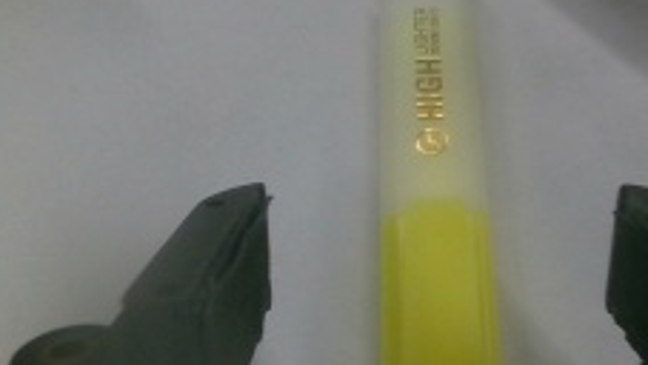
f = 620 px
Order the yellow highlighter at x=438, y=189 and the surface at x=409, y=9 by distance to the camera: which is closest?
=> the yellow highlighter at x=438, y=189
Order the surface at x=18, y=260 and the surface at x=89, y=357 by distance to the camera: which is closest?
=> the surface at x=89, y=357
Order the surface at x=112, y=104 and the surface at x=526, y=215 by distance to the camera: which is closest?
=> the surface at x=526, y=215
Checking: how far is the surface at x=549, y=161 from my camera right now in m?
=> approx. 0.151 meters
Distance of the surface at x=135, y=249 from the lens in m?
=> approx. 0.153 meters
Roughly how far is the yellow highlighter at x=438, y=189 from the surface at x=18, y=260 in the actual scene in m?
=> approx. 0.102 meters
